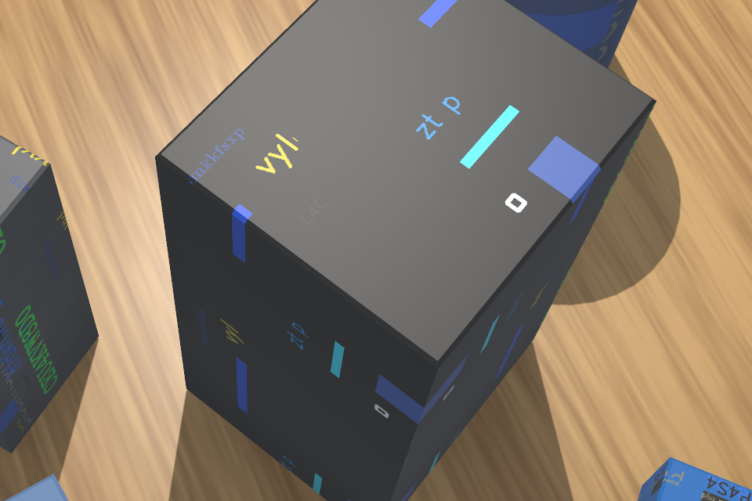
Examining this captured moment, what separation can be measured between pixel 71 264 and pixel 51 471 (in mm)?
62

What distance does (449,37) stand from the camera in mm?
253

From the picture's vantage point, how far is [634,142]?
263mm

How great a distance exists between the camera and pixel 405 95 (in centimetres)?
24.6

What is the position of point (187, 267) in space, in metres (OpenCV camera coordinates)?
(-0.040, 0.004, 0.271)

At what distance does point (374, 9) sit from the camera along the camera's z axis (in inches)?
10.00

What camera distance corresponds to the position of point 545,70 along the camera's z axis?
251mm

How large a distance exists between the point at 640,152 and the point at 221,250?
0.184 metres

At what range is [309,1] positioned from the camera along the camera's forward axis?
408 mm

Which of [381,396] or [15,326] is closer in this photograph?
[381,396]

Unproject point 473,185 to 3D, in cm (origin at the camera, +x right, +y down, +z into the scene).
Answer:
(1.8, -1.2, 23.8)

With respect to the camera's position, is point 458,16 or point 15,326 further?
point 15,326

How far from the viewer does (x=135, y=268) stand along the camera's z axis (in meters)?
0.362

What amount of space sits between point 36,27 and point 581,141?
0.213 meters

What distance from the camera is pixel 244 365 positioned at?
0.971ft

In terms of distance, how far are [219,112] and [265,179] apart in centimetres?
1.7

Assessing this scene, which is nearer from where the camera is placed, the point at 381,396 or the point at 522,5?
the point at 381,396
